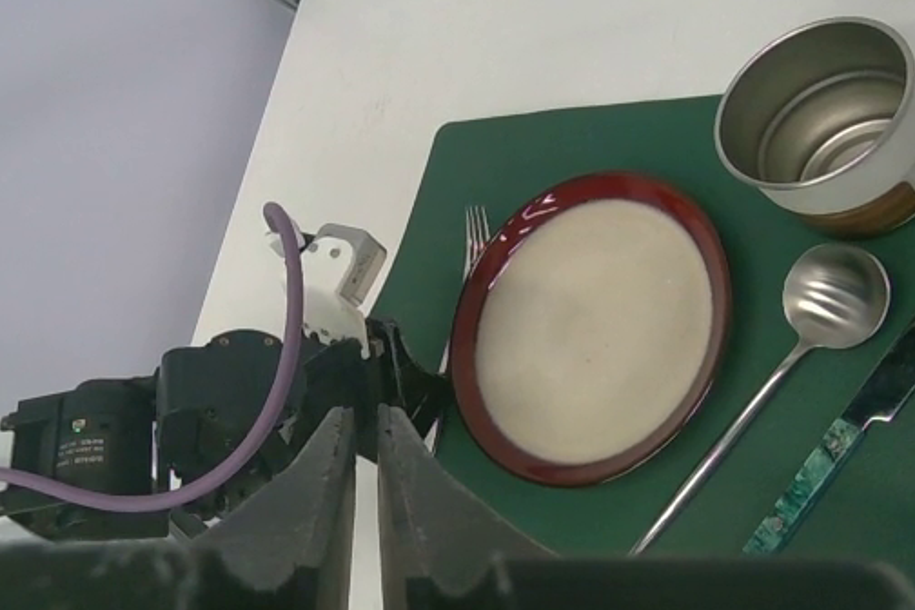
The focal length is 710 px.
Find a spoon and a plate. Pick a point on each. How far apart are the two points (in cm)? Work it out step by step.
Spoon: pixel (836, 293), depth ≈ 32.9 cm
Plate: pixel (590, 327), depth ≈ 44.2 cm
Offset in the image plane ≈ 8.2 cm
Depth offset = 44.2 - 32.9 = 11.3 cm
Straight-line distance = √(offset in the image plane² + depth offset²) = √(8.2² + 11.3²) = 14.0 cm
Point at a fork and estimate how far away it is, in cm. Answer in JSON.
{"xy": [476, 224], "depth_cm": 55.9}
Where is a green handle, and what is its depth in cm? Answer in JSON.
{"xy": [779, 527], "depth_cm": 33.6}
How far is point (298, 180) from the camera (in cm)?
81.3
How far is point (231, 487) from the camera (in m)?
0.356
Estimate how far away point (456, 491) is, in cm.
9.8
